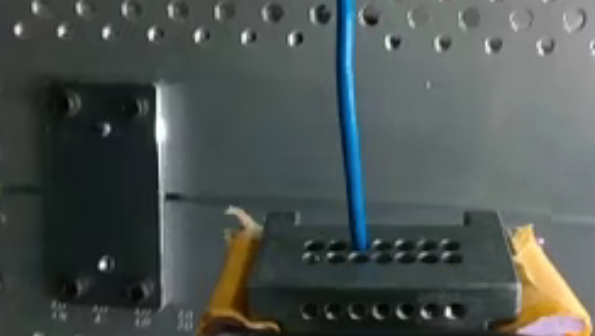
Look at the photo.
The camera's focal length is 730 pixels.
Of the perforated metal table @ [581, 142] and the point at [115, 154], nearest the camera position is the perforated metal table @ [581, 142].
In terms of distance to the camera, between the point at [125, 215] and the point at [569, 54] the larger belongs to the point at [125, 215].
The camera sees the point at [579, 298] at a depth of 29.5 cm.
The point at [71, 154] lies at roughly 33.0 cm from the camera.
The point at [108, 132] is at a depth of 32.2 cm.
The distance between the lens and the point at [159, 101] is 31.7 cm.
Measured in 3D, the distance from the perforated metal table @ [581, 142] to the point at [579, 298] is 6.5 cm.
